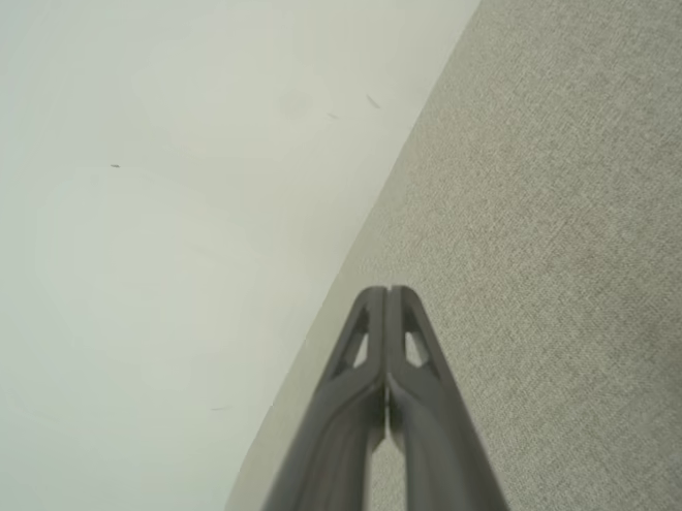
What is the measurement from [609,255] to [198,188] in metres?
0.53

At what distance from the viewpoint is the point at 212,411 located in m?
0.87

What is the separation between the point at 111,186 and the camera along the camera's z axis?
2.047 ft

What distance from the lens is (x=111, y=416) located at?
85.6cm

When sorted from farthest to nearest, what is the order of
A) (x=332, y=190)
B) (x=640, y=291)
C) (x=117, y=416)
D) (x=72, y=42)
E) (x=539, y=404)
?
(x=117, y=416), (x=332, y=190), (x=72, y=42), (x=539, y=404), (x=640, y=291)

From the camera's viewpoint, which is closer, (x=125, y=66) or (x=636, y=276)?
(x=636, y=276)

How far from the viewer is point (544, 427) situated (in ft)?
0.59

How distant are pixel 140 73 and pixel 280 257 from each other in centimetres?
27.0

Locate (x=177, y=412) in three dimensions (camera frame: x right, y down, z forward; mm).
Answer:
(-263, 256, 869)

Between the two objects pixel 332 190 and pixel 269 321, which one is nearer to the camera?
pixel 332 190

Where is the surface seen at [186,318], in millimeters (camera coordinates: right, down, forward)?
(-214, 89, 750)

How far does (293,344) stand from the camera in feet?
2.56

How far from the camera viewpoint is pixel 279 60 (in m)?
0.54

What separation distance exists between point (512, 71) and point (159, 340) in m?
0.65

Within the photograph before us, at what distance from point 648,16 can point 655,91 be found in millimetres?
38

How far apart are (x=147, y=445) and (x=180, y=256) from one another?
0.40m

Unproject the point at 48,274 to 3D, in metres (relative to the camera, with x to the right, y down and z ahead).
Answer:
(-0.373, 0.024, 0.698)

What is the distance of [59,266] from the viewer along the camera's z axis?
2.266 feet

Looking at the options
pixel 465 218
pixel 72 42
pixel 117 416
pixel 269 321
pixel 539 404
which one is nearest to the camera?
pixel 539 404

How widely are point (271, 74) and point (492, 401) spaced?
44.3 cm

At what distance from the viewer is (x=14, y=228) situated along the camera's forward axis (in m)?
0.65

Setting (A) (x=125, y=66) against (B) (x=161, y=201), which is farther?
(B) (x=161, y=201)

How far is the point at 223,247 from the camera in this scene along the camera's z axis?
67.8cm
